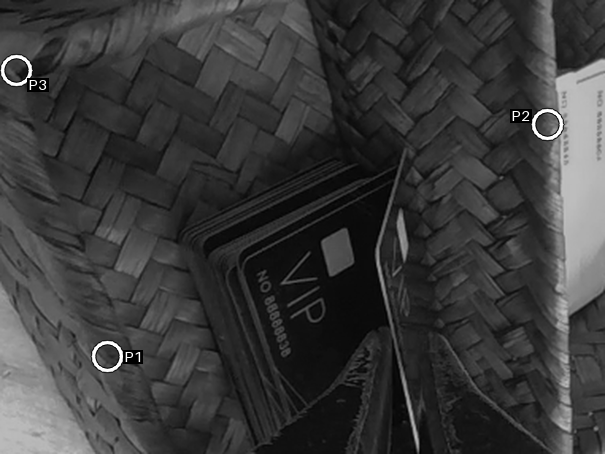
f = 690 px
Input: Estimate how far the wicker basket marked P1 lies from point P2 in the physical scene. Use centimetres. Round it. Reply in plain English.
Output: Best guess: 9 centimetres.
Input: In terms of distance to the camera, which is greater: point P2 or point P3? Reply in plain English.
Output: Point P2 is farther.
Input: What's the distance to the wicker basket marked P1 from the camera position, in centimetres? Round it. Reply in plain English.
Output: Approximately 10 centimetres.
